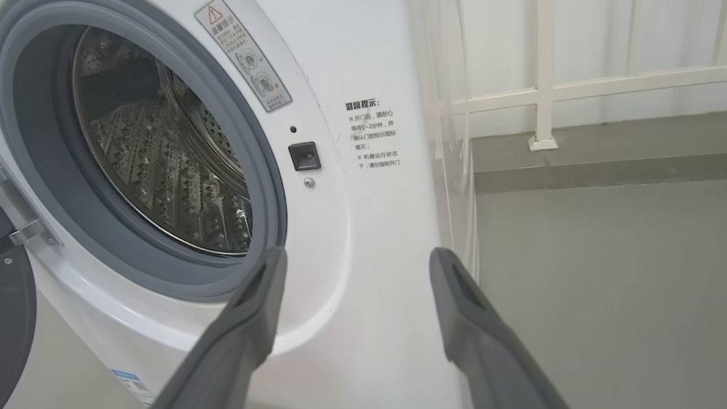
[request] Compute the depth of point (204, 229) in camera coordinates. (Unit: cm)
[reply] Maybe 64.6 cm.
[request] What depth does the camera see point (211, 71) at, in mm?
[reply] About 256 mm.
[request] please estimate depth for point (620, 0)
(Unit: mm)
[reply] That's 788 mm.
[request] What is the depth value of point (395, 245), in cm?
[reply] 27.4 cm or so.
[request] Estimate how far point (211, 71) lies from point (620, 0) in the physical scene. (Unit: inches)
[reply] Roughly 36.9 in in a straight line.
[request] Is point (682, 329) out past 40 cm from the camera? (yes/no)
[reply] yes
